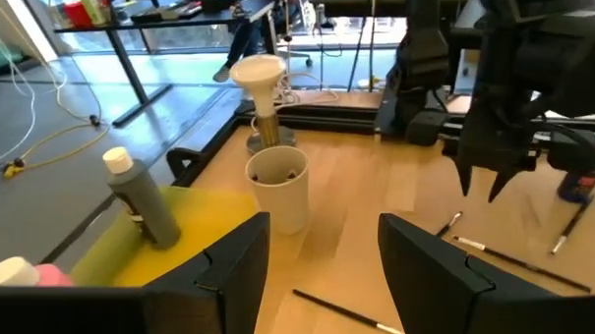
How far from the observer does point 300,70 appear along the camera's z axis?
116.37 inches

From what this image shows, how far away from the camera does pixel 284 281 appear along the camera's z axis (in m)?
0.403

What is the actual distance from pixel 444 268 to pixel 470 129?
0.309 meters

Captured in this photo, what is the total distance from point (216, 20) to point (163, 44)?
89.81 inches

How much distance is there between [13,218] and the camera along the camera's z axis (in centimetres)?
188.8

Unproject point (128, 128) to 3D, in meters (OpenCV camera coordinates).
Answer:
(-1.385, -0.318, 2.581)

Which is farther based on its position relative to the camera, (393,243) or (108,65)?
(108,65)

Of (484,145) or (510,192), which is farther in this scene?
(510,192)

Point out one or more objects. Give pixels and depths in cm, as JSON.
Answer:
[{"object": "grey bottle", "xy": [138, 196], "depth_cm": 40.0}, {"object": "yellow tray", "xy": [208, 222], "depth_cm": 49.1}, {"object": "beige cup", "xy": [278, 188], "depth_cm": 38.8}, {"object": "white-topped stand", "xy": [262, 89], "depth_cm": 53.3}]

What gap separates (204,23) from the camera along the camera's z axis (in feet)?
5.905

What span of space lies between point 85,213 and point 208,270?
219.1 cm

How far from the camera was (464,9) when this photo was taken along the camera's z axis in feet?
3.014

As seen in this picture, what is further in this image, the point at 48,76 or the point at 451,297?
the point at 48,76

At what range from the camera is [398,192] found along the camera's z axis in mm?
500

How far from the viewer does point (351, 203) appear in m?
0.493

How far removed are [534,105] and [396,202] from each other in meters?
0.224

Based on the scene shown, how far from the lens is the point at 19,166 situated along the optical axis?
7.701 feet

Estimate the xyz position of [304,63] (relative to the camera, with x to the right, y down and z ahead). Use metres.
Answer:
(0.065, -0.998, 3.075)
